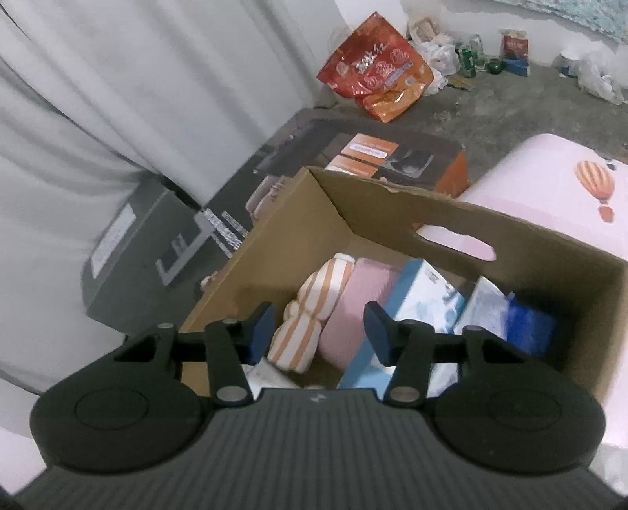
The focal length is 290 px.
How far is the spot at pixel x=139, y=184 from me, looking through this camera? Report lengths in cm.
102.6 cm.

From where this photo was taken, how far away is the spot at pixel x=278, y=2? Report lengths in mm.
800 mm.

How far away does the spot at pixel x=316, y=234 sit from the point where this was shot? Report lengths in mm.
312 mm.

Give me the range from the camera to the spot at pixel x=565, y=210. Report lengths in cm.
26.0 cm.

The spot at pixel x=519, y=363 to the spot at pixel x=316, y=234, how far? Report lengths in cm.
26.1 cm.

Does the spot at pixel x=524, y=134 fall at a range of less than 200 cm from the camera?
Yes.

